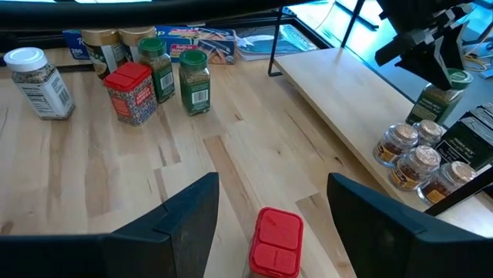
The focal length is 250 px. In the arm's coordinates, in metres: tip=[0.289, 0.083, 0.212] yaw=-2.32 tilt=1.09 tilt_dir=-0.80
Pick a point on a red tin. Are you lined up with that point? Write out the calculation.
Red tin: pixel (275, 241)
Where the gripper would land, going straight down: below the image
Error right in the image ≈ 0.027 m
Error up in the image ≈ 0.028 m
Image right, in the arm's axes = (cos(yaw), sin(yaw)) = (cos(-2.32), sin(-2.32)) = (-0.681, -0.732)
Image up, in the arm's axes = (-sin(yaw), cos(yaw)) = (0.732, -0.681)
Move = error right × image right + error up × image up = 0.027 × (-0.681, -0.732) + 0.028 × (0.732, -0.681) = (0.002, -0.039) m
New position = tip + move = (0.289, 0.083) + (0.002, -0.039) = (0.291, 0.044) m
Distance to move = √(0.002² + (-0.039)²) = 0.039 m
Lined up (within 0.02 m)? 0.039 ≥ 0.02, so no
